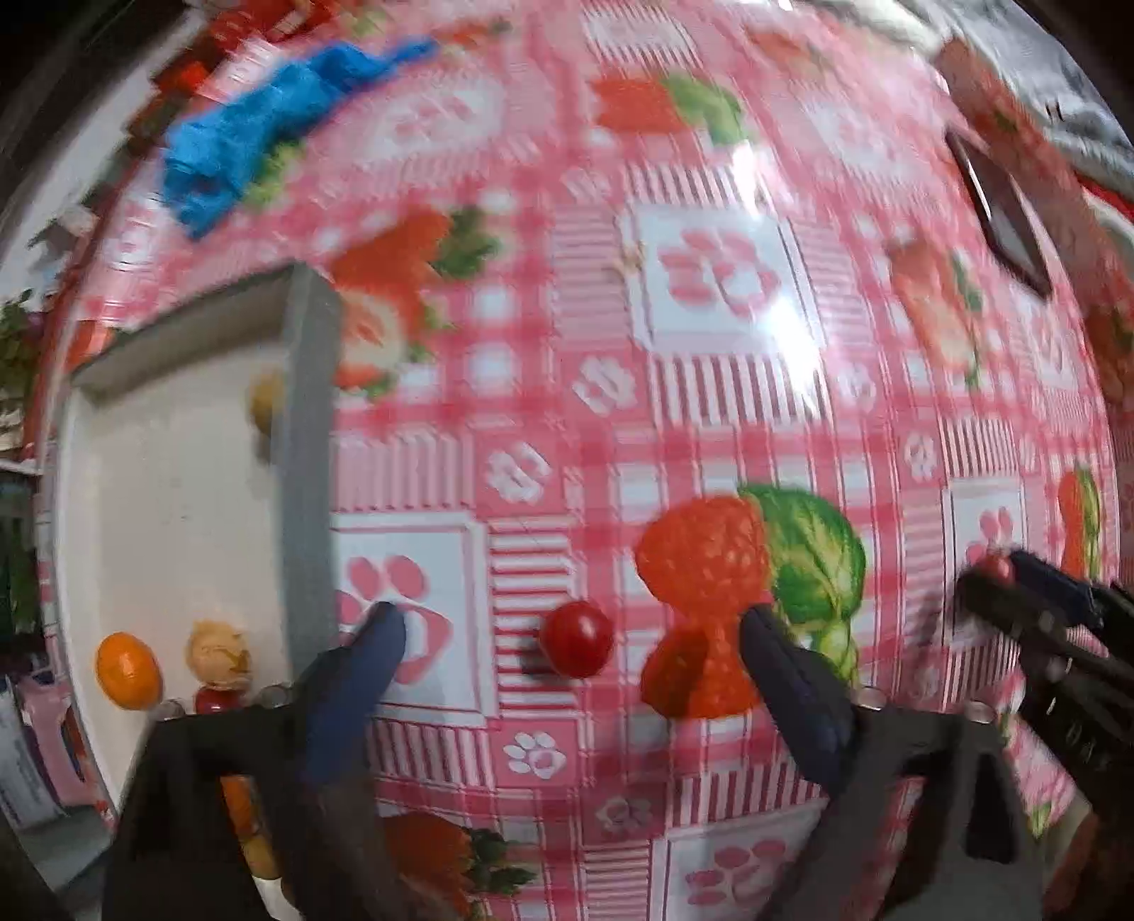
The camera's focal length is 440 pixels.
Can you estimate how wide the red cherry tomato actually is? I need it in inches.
0.8
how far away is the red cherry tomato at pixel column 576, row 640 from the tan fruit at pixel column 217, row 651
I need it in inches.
5.2
